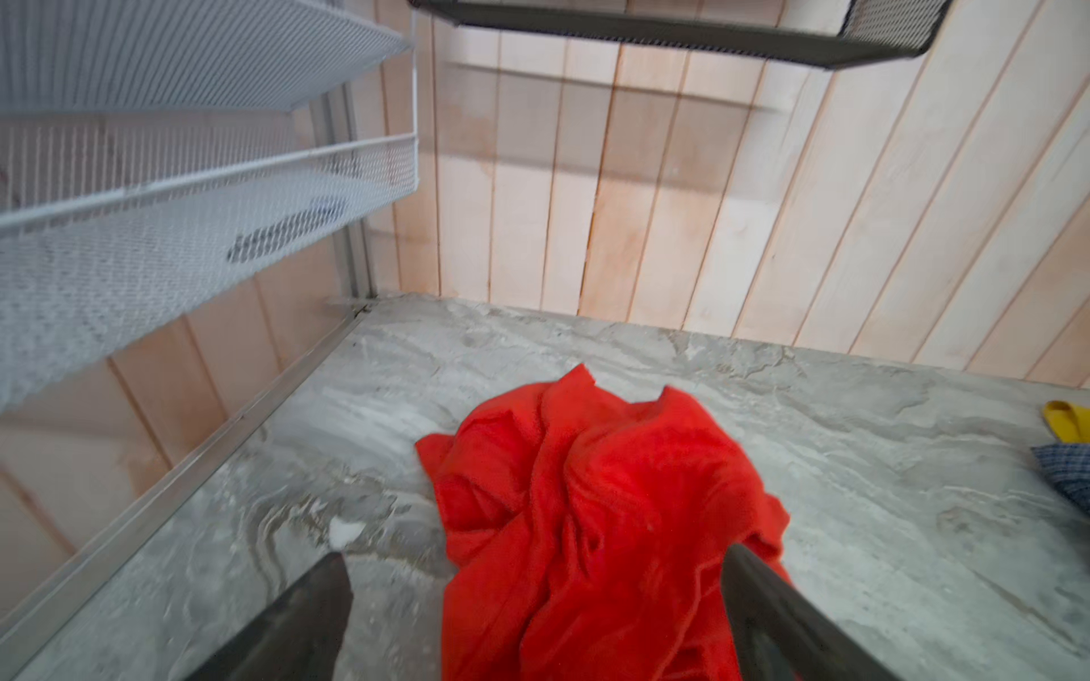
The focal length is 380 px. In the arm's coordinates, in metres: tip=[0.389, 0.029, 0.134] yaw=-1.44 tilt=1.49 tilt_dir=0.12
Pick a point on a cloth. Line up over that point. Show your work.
Cloth: at (589, 501)
Going straight down, the gripper lands: below the picture
Offset right in the picture: about 0.030 m
Offset up in the picture: about 0.057 m
Picture right, in the arm's axes = (cos(yaw), sin(yaw)) = (cos(-1.44), sin(-1.44)) = (0.130, -0.991)
Picture up, in the arm's axes = (-sin(yaw), cos(yaw)) = (0.991, 0.130)
Move = offset right * picture right + offset up * picture up = 0.030 * (0.130, -0.991) + 0.057 * (0.991, 0.130) = (0.060, -0.022) m
Target = tip + move = (0.389, 0.029) + (0.060, -0.022) = (0.449, 0.007) m
Distance to move = sqrt(0.060^2 + (-0.022)^2) = 0.064 m
Lined up before moving (within 0.02 m)? 0.064 >= 0.02, so no
